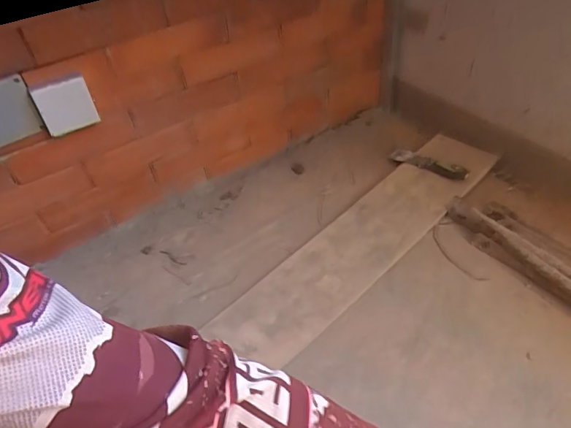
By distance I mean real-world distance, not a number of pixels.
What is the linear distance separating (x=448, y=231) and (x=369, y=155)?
0.852 feet

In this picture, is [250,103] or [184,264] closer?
[184,264]

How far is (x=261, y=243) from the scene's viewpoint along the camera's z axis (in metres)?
0.891

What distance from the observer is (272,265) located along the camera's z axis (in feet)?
2.712

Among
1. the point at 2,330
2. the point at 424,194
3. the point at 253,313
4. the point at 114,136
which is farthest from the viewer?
the point at 424,194

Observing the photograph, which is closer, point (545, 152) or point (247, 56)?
point (247, 56)

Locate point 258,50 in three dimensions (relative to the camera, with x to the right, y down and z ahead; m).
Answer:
(-0.053, -0.316, 0.855)

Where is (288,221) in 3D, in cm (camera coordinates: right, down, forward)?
(0.5, 1.6, 93.2)

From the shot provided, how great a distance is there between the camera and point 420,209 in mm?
887

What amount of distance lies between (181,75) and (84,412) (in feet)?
2.282

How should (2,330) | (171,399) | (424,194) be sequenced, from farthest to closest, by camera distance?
(424,194) > (171,399) > (2,330)

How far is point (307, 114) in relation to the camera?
3.427 ft

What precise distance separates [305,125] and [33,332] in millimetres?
886

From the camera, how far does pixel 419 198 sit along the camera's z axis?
91.4cm

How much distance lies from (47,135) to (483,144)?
3.000 ft

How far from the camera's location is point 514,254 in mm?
789

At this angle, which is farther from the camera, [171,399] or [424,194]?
[424,194]

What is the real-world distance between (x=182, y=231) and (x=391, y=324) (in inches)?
18.01

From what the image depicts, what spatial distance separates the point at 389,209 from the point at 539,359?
1.183 ft

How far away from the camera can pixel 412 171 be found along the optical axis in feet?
3.235

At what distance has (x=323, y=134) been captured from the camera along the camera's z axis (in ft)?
3.601

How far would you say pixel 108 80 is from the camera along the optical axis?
0.767 m

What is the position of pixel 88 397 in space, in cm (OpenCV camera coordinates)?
(-10.7, 10.0, 24.0)
